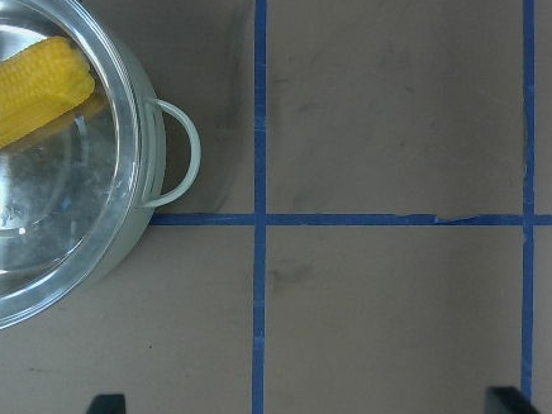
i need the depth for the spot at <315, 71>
About 501 millimetres
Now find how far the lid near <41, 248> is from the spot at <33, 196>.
About 43 millimetres
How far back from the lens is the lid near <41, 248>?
About 427 millimetres
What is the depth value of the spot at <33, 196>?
About 441 millimetres
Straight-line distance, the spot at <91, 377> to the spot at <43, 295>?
About 155 millimetres
